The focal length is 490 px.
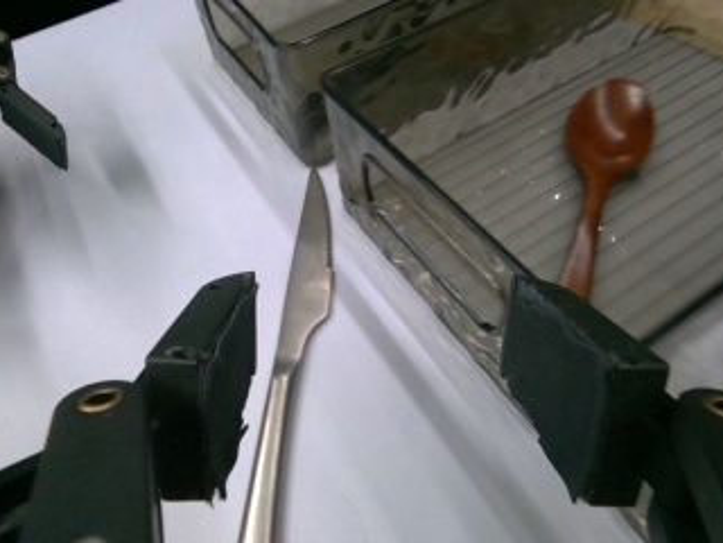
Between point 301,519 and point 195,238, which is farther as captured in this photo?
point 195,238

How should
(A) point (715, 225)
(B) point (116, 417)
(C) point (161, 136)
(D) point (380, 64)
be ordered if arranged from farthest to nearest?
(C) point (161, 136) → (A) point (715, 225) → (D) point (380, 64) → (B) point (116, 417)

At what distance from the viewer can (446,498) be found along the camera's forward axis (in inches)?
6.96

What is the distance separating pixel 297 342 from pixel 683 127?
235mm

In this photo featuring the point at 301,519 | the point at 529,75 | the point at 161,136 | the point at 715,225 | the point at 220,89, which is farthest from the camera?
the point at 220,89

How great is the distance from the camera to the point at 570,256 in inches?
8.70

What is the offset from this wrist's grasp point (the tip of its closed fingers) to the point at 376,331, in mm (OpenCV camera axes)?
(4, 20, 105)

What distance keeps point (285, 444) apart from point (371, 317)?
0.215 ft

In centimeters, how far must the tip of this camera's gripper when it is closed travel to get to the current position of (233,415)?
4.4

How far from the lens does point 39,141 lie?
23.2 cm

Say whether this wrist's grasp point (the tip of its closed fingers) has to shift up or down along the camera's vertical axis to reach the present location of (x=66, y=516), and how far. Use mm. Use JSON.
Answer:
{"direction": "down", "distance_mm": 18}

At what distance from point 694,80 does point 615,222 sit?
0.12 meters

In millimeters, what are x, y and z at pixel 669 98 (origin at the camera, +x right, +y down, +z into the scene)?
(173, -98, 286)

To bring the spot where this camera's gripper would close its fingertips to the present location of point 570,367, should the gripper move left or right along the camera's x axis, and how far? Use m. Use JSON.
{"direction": "right", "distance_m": 0.032}

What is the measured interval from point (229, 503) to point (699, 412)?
0.16m

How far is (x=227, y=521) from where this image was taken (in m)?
0.18

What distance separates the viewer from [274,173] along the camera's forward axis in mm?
282

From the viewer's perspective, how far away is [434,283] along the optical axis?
0.20m

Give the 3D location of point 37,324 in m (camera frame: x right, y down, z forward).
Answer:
(-0.163, 0.027, 0.236)

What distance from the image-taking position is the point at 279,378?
205 millimetres

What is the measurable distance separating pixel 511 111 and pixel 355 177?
5.07 inches

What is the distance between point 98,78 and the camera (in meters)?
0.36

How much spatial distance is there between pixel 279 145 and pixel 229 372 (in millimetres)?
240

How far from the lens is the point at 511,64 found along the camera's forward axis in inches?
10.46

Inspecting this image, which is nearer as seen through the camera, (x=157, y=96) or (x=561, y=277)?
(x=561, y=277)

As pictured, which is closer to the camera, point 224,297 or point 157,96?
point 224,297

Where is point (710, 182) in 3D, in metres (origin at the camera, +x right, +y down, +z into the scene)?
(0.170, -0.044, 0.250)
